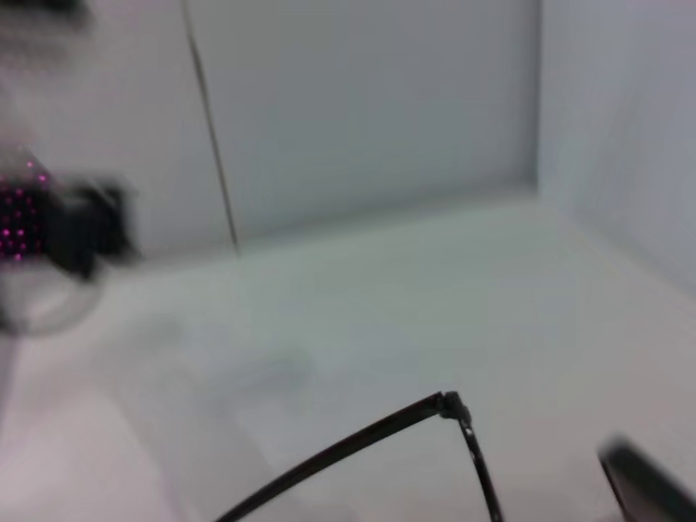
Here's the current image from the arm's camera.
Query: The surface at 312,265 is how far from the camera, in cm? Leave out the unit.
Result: 73.7
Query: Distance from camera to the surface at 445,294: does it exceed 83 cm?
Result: Nope
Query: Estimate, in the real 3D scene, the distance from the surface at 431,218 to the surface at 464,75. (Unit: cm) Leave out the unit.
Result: 17.9
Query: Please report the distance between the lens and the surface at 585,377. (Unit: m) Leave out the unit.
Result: 0.535
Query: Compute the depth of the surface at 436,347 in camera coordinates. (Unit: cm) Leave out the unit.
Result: 58.3
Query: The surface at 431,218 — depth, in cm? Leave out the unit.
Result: 83.3
